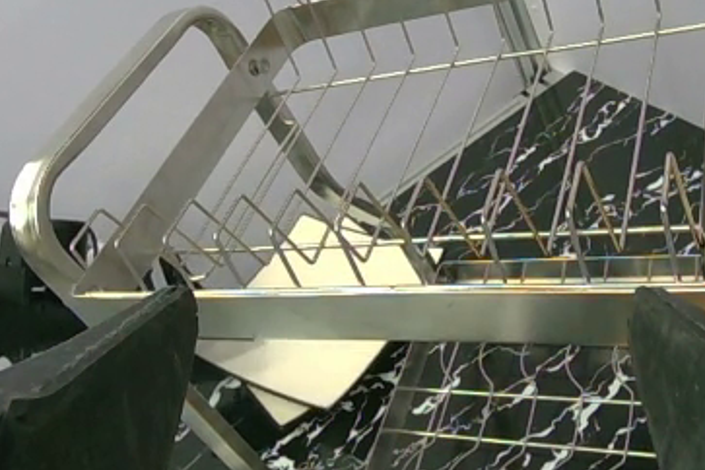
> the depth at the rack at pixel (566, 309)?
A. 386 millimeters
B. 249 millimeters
B
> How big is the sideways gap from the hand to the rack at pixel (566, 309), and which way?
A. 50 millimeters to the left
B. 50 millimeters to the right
B
